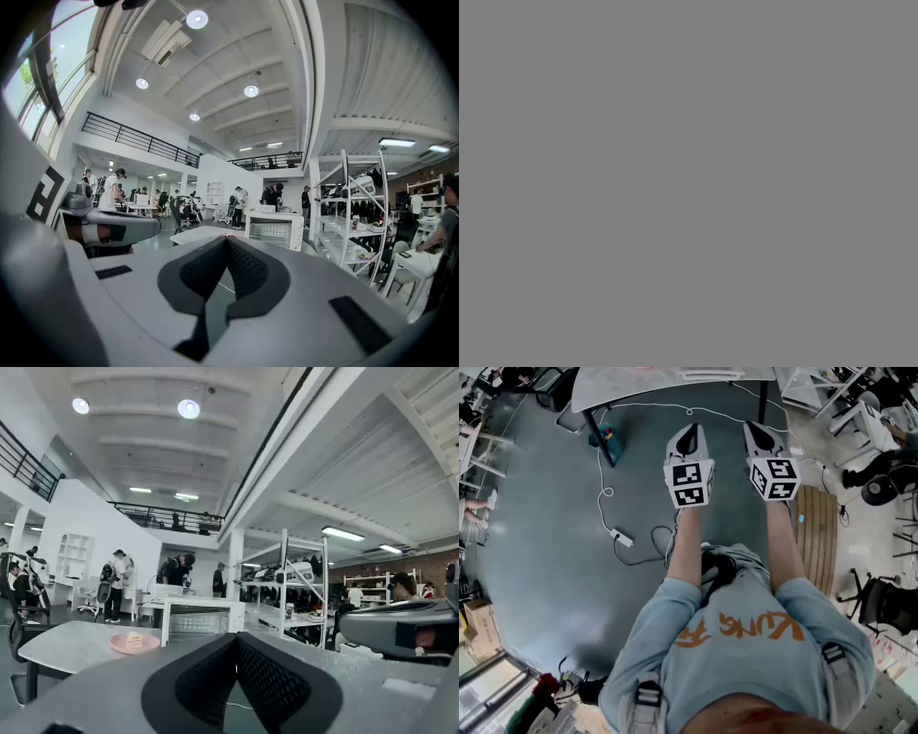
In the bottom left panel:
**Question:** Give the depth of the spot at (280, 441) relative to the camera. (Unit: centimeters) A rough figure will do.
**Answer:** 157

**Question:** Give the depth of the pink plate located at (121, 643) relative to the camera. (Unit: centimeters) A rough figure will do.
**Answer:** 65

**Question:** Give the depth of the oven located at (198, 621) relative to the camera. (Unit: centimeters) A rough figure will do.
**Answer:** 100

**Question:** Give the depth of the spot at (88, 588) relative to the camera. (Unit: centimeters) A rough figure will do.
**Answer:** 334

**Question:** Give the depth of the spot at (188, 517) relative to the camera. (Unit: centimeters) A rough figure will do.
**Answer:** 600

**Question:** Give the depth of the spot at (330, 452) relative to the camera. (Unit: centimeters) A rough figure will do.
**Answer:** 162

